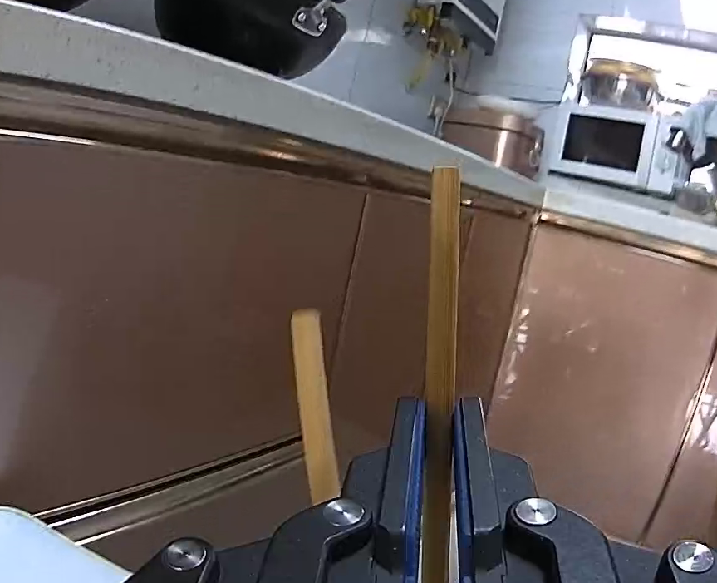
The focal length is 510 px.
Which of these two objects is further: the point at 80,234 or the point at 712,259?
the point at 712,259

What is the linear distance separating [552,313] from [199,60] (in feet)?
2.930

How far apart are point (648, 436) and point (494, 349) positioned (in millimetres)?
382

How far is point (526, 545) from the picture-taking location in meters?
0.072

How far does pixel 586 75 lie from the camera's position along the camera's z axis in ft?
4.723

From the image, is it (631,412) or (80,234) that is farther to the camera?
(631,412)

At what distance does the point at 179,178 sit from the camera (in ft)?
1.254

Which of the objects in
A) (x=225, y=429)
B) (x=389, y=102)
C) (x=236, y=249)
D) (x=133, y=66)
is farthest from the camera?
(x=389, y=102)

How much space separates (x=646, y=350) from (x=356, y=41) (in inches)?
40.81

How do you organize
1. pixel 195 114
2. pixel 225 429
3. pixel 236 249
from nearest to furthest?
pixel 195 114, pixel 236 249, pixel 225 429

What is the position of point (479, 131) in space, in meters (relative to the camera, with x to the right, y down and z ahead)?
(0.338, -0.456, 1.381)

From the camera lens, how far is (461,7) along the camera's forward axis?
1296 mm

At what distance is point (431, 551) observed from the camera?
0.388 feet

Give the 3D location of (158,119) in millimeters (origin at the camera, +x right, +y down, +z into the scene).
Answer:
(-153, -124, 346)

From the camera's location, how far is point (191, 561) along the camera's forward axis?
0.069 meters

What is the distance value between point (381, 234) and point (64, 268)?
1.263 ft

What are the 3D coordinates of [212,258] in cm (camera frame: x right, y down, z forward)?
(-12.8, -2.8, 43.3)

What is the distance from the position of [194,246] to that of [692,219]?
1339mm

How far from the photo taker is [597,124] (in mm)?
1397

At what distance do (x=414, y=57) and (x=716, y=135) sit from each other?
906 mm

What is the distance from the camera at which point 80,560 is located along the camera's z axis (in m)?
0.274

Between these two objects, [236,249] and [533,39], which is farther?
[533,39]

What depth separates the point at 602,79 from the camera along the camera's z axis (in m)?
1.401
